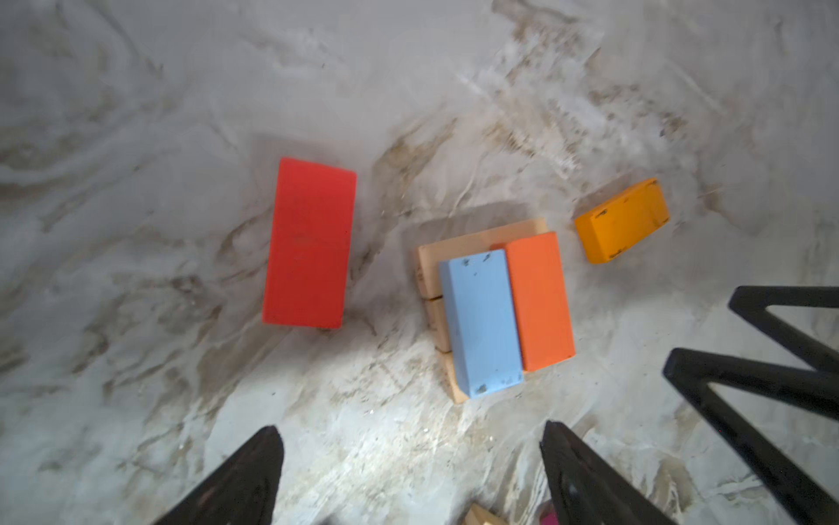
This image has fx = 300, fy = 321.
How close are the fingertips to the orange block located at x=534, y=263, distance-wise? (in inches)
3.8 inches
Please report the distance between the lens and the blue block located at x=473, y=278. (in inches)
5.4 inches
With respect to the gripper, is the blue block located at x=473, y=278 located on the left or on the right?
right
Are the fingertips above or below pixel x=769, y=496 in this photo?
above
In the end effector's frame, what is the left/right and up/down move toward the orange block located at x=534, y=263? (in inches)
2.4 inches to the right and 1.1 inches up
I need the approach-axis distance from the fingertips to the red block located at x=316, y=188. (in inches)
2.3 inches
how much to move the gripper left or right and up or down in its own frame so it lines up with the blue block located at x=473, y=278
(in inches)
1.1 inches to the right and 1.0 inches up
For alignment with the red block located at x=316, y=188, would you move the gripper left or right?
left
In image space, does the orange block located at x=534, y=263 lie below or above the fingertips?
above
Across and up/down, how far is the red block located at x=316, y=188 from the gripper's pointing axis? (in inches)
1.5 inches to the left and 2.5 inches up
